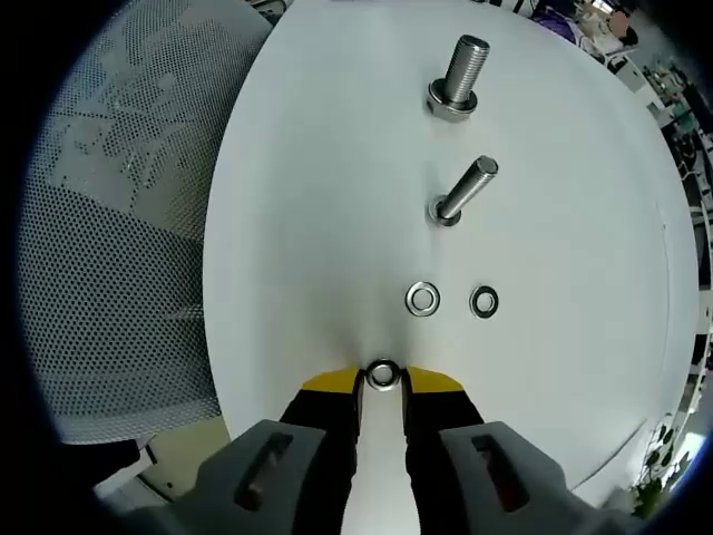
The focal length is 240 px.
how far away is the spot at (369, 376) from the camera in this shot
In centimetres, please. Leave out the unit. 12.2
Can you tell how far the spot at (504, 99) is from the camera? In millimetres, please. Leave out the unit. 149
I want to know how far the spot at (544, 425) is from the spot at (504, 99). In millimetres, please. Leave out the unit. 284
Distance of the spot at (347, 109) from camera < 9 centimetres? No
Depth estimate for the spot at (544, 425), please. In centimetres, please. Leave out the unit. 11.8
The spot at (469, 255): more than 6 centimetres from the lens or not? Yes
